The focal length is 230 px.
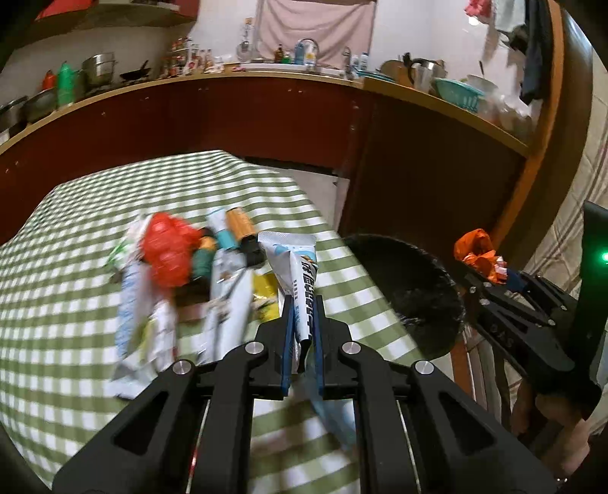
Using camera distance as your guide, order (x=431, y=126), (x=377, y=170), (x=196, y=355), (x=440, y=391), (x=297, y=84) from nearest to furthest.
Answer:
(x=440, y=391), (x=196, y=355), (x=431, y=126), (x=377, y=170), (x=297, y=84)

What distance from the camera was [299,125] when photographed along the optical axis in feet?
5.169

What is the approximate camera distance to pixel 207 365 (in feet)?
0.233

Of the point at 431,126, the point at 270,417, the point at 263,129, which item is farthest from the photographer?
the point at 263,129

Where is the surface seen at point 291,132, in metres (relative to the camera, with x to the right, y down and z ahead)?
(-0.097, -0.853, 1.618)

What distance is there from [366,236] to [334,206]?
1.134m

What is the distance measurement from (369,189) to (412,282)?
0.369 m

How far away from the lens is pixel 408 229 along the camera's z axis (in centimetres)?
73.3

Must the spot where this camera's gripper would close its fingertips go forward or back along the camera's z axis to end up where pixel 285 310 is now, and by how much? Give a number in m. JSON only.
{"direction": "back", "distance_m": 0.023}

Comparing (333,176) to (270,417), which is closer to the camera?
(270,417)

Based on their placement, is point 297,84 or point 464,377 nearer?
point 464,377

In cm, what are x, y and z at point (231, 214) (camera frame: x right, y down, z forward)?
(-7.9, -3.4, 24.4)

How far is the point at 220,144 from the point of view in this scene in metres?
1.737

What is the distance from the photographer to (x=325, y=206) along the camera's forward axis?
4.851 feet

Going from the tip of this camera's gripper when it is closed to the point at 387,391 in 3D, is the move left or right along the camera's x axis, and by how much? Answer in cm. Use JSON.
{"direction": "right", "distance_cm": 2.5}

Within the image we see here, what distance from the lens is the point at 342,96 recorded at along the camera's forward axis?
1402 millimetres

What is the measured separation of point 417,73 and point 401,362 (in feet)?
3.598

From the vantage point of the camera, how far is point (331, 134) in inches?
63.27

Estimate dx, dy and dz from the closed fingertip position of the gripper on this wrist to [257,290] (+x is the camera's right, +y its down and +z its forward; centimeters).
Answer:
(-3.9, 0.3, 6.0)

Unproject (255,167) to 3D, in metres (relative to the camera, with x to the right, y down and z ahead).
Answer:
(-0.083, -0.132, 0.374)

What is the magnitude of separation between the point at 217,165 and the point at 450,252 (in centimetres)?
81.5

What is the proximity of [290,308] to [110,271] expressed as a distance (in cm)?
21.1

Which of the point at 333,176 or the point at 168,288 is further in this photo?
the point at 333,176

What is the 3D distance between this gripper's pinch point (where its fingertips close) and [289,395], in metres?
0.067

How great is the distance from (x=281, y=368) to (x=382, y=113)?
2.060 feet

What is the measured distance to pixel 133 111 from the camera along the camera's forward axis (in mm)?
1089

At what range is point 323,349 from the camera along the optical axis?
8.1cm
